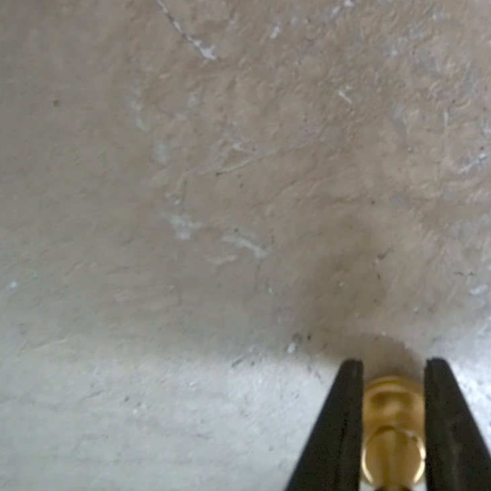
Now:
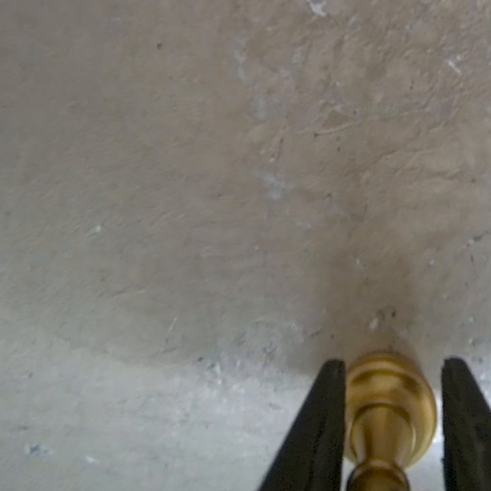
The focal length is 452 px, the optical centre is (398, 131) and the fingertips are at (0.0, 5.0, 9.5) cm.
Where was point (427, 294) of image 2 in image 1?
[339, 314]
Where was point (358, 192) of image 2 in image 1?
[264, 224]
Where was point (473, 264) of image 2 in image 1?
[380, 281]
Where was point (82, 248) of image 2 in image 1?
[0, 305]
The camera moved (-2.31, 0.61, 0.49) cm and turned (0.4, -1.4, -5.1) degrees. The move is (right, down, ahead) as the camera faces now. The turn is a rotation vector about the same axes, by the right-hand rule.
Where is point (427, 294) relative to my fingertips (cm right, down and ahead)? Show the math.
Match in image 1: (339, 314)
Lens distortion: small
With the camera's turn undone = (339, 314) rotated by (-0.4, 1.4, 5.1) degrees = (334, 312)
Disparity in x = 334 - 427 = -93 px
Pixels from centre = 334 - 398 = -64 px
Depth = (focal length * move right - pixels from centre * move ahead) / disparity = (452 * (-2.31) - (-64) * 0.49) / (-93) = (-1044.12 - (-31.36)) / (-93) = -1012.76 / (-93) = 10.9 cm
Right of the camera ≈ 0.7 cm
Down from the camera ≈ 3.7 cm
From the fingertips = (right, down, depth) - fingertips = (0.7, 3.7, 10.9) - (0.0, 5.0, 9.5) = (0.7, -1.3, 1.4) cm
Between the fingers? no
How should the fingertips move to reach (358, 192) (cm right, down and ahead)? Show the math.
Match in image 1: (264, 224)
Lens distortion: small
With the camera's turn undone = (264, 224) rotated by (-0.4, 1.4, 5.1) degrees = (268, 215)
Disparity in x = 268 - 358 = -90 px
Pixels from centre = 268 - 398 = -130 px
Depth = (focal length * move right - pixels from centre * move ahead) / disparity = (452 * (-2.31) - (-130) * 0.49) / (-90) = (-1044.12 - (-63.7)) / (-90) = -980.42 / (-90) = 10.9 cm
Right of the camera = (x - centre x) * depth / focal length = (358 - 398) * 10.9 / 452 = -1.0 cm
Down from the camera = (y - centre y) * depth / focal length = (192 - 131) * 10.9 / 452 = 1.5 cm
From the fingertips = (right, down, depth) - fingertips = (-1.0, 1.5, 10.9) - (0.0, 5.0, 9.5) = (-1.0, -3.5, 1.4) cm
Between the fingers? no
